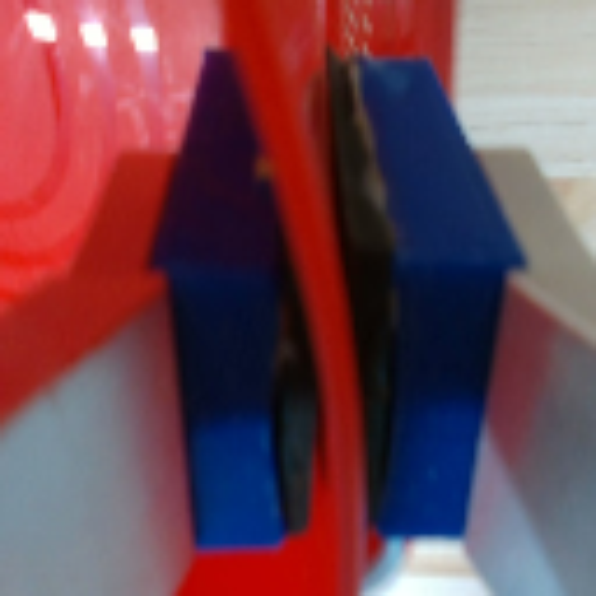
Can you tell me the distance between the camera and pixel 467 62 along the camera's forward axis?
0.293m

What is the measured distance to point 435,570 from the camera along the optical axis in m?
0.339

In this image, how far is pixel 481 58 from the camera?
0.291 m

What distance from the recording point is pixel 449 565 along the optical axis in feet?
1.118
